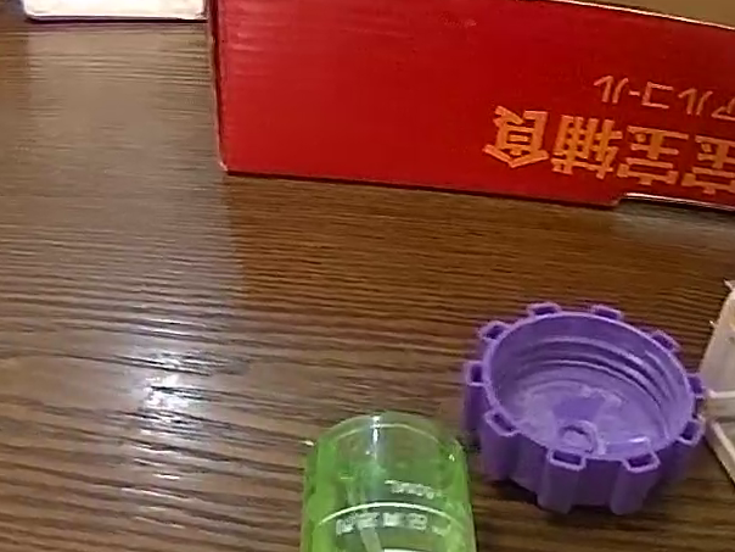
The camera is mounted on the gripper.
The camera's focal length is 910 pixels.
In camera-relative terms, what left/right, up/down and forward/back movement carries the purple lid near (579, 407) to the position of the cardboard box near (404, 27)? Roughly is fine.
Left by 4 centimeters; up by 11 centimeters; forward by 5 centimeters.
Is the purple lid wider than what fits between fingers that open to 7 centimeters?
No.
